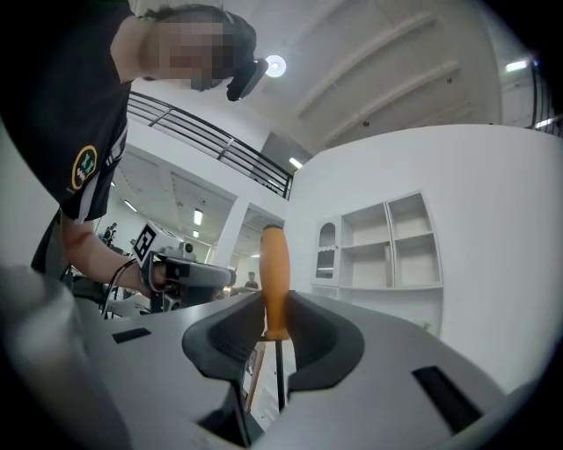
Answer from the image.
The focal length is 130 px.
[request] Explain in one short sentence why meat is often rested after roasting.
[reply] Resting lets the juices settle back through the meat so fewer run out when it is carved.
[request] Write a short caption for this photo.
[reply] Gripper holding an orange-handled tool indoors
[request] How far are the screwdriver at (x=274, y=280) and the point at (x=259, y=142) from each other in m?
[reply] ~3.51 m.
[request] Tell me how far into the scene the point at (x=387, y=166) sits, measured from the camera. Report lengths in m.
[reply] ~1.13 m.
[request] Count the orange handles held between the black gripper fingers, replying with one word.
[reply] One
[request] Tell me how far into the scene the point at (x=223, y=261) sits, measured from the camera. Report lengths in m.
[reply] ~1.70 m.
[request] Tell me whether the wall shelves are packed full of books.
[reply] No, they look empty.
